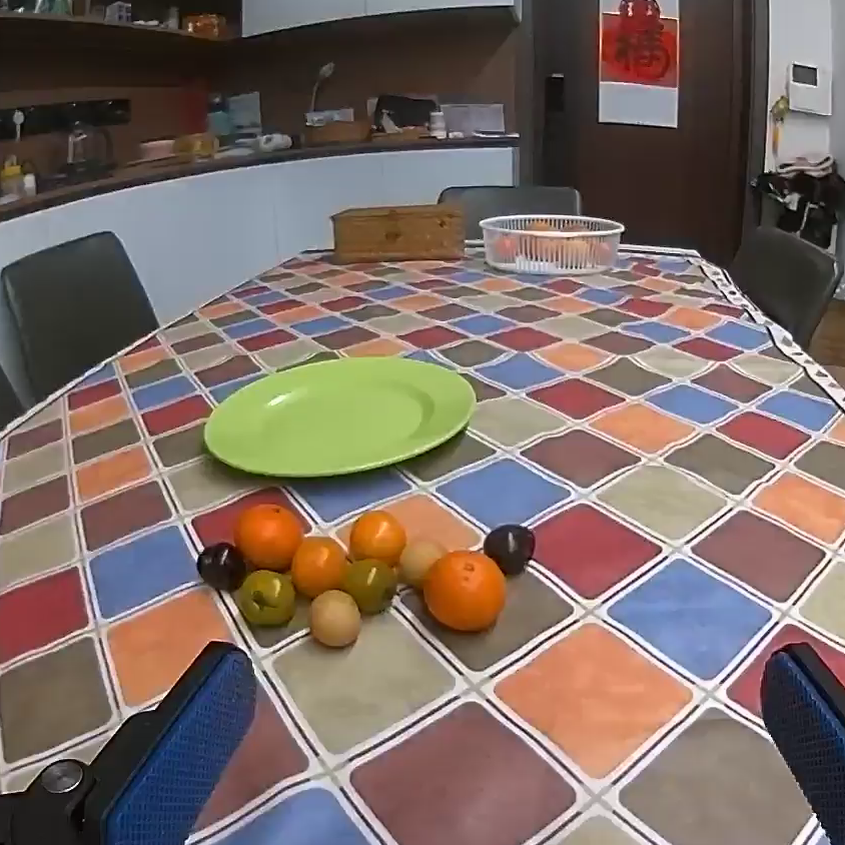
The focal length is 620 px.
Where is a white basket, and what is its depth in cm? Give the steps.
Location: (525, 244)
Edges: (484, 245), (618, 245)
Size in pixels = 618 - 484 = 134 px
True size ~ 23.5 cm
Depth = focal length * true size / size in pixels = 620 * 23.5 / 134 = 108.7 cm
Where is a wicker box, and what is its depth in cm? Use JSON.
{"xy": [362, 231], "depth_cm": 111.3}
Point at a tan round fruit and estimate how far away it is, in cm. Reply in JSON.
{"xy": [335, 620], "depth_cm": 27.6}
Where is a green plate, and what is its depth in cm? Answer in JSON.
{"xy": [357, 411], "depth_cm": 50.9}
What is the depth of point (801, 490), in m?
0.411
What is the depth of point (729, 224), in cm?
242.6
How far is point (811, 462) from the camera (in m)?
0.448
